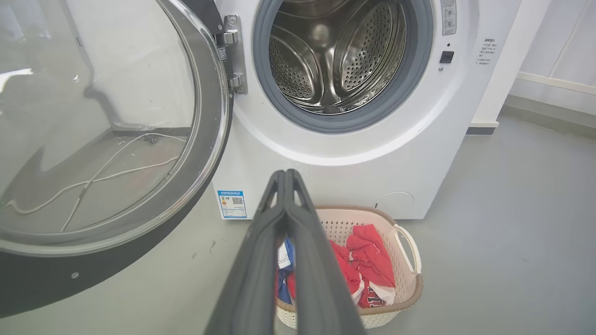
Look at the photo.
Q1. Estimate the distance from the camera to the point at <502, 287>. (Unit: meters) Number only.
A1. 0.537

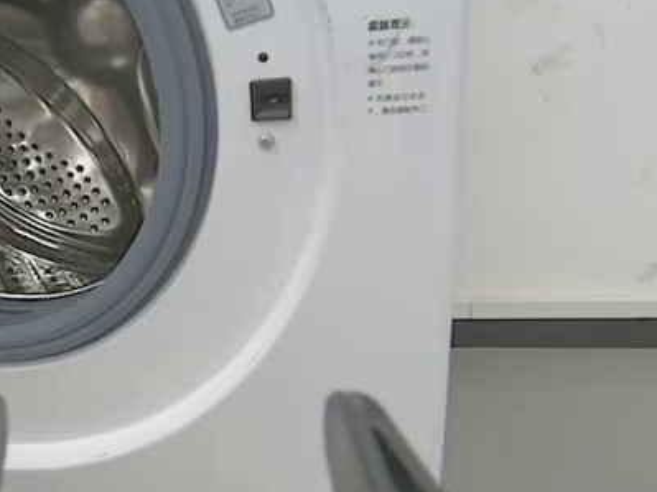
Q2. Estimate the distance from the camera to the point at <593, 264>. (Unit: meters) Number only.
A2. 1.116

